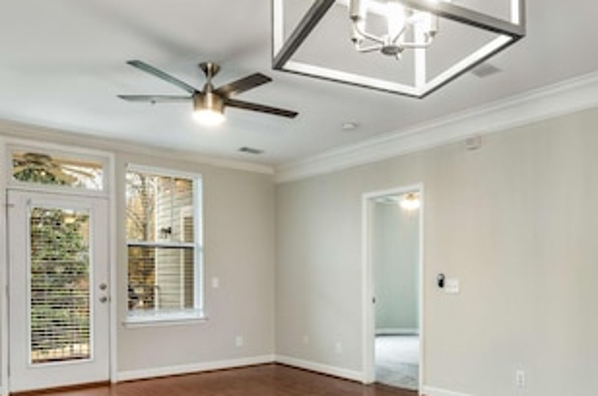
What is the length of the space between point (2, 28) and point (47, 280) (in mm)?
3022

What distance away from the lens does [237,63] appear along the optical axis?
13.3ft

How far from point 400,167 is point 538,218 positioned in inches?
70.3

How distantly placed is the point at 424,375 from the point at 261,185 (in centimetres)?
356

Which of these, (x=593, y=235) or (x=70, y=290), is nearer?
(x=593, y=235)

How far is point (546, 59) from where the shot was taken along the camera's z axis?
3.55 meters

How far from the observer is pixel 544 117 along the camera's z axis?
4153 millimetres

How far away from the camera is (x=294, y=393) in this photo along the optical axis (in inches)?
211

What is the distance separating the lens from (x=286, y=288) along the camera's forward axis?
23.6ft

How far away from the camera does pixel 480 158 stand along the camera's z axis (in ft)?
15.4

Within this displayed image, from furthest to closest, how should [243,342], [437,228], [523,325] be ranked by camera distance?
[243,342]
[437,228]
[523,325]

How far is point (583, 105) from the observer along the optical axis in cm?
388

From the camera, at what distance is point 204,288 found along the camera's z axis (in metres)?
6.91

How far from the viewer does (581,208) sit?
379cm

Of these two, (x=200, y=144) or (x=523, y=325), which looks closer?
(x=523, y=325)

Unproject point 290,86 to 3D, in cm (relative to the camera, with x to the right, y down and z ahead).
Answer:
(-2, -83, 440)

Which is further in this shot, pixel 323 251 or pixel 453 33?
pixel 323 251

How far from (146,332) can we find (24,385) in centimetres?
124

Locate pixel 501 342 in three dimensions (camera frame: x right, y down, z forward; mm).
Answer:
(1746, 1234, 4260)

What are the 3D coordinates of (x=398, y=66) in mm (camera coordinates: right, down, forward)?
(734, -902, 3874)

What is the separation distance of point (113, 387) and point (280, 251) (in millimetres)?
2575

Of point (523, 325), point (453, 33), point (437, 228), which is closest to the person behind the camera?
point (453, 33)

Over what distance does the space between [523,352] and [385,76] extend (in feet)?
8.01
